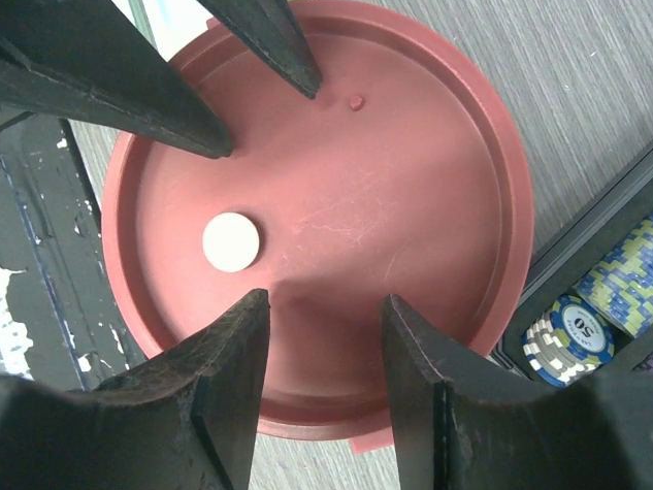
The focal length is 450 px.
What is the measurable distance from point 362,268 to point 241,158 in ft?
0.19

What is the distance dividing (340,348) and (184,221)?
0.238ft

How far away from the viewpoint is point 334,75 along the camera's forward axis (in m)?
0.15

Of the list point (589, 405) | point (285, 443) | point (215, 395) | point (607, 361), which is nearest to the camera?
point (589, 405)

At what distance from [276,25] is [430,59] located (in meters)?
0.05

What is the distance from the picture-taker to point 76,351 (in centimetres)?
36.0

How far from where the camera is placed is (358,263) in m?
0.15

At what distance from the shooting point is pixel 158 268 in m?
0.17

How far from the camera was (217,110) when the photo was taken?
16.0 cm

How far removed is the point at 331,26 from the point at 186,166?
0.07 metres

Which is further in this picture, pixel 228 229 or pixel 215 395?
pixel 228 229

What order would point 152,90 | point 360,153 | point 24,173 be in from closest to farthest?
1. point 152,90
2. point 360,153
3. point 24,173

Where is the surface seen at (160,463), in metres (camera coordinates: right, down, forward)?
(-0.022, 0.029, 0.059)

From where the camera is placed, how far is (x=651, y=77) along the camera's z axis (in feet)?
0.89

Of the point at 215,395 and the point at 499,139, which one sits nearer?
the point at 215,395

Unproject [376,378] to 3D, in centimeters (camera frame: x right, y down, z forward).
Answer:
(1.7, 4.5, 15.1)

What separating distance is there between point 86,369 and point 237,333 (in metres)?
0.32

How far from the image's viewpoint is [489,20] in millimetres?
290

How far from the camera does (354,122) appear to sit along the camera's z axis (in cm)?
15.1

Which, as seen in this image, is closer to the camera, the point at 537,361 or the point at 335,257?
the point at 335,257

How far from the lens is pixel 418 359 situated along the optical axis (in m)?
0.09

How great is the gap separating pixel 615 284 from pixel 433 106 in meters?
0.15

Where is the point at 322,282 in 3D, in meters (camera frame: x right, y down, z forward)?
(-0.001, 0.013, 0.154)
